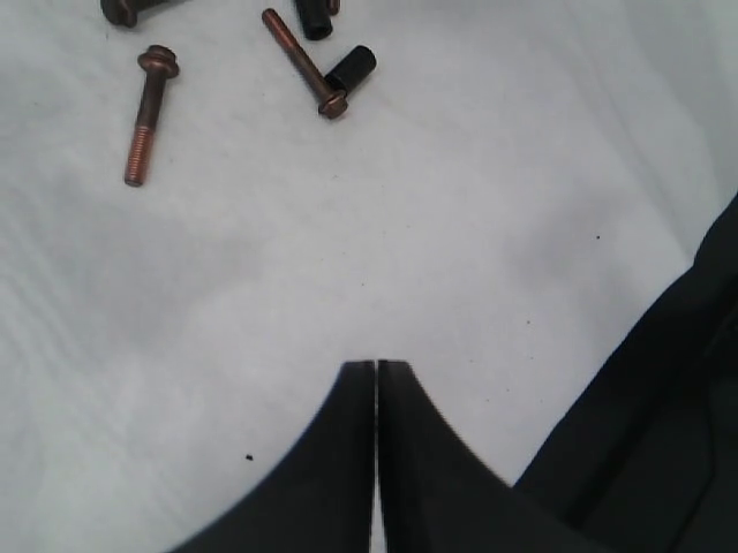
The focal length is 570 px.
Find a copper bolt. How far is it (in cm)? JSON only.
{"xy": [159, 66], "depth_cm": 30.1}
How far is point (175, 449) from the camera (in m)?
0.271
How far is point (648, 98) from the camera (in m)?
0.510
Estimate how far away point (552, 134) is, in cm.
44.2
